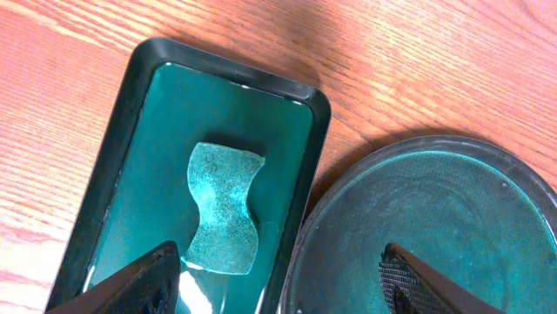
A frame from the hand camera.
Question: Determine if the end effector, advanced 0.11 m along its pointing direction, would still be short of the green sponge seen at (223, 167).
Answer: Yep.

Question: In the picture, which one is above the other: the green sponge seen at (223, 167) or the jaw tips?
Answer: The green sponge seen at (223, 167).

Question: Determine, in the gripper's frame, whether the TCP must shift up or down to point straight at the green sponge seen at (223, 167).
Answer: Down.

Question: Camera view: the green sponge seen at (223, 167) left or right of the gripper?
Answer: left

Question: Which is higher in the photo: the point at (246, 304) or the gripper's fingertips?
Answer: The gripper's fingertips.

